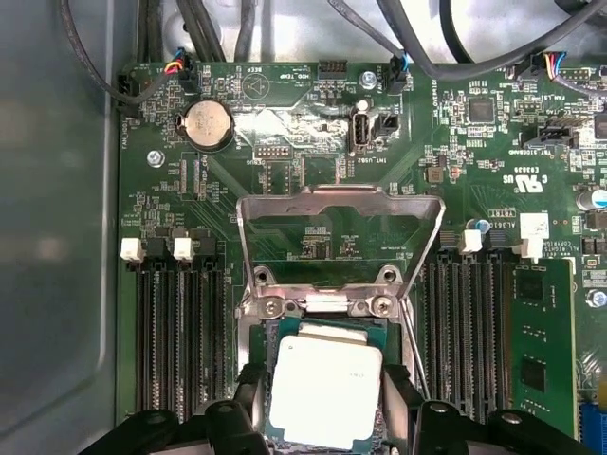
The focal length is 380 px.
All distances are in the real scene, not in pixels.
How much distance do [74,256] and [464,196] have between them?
16.0 cm

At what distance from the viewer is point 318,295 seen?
0.154 metres

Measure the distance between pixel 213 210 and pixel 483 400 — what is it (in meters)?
0.142

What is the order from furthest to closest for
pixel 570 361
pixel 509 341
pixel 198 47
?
pixel 198 47 > pixel 509 341 > pixel 570 361

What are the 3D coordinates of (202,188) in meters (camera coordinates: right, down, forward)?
(-0.043, -0.019, 0.165)

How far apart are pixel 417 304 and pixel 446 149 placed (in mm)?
71

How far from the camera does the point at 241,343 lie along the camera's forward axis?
160 mm

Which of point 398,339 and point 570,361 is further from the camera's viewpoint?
point 398,339

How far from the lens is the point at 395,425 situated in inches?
5.08

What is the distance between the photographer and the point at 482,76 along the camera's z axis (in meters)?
0.171

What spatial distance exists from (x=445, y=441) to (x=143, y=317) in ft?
0.408

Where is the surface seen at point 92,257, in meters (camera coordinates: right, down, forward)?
(-0.083, 0.010, 0.148)

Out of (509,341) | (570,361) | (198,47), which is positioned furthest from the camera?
(198,47)

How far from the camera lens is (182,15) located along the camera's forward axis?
180 millimetres

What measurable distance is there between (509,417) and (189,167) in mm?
147

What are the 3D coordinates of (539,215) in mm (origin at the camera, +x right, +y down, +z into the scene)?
(107, -7, 167)

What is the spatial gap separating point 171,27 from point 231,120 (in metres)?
0.066

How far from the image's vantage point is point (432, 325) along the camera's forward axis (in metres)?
0.162

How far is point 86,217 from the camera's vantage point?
5.68 inches

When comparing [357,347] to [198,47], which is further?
[198,47]

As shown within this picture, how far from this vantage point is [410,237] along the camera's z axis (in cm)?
16.6

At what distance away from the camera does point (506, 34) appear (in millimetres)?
186

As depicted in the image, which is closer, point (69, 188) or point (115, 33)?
point (69, 188)
